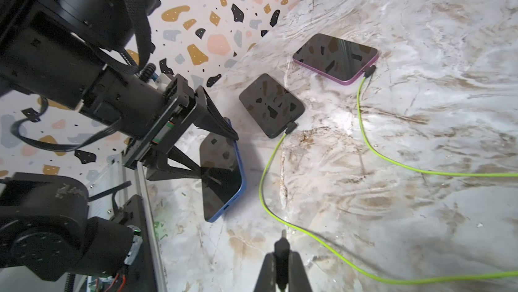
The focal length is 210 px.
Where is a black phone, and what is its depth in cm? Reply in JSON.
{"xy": [271, 105], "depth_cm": 34.6}
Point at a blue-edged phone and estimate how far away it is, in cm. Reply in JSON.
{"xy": [221, 182], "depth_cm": 26.6}
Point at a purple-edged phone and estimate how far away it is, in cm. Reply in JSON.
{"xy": [337, 57], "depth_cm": 33.5}
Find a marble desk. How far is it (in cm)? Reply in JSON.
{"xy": [440, 122], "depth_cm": 21.4}
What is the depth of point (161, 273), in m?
0.267
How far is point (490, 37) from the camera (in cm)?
24.1
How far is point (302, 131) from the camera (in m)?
0.293
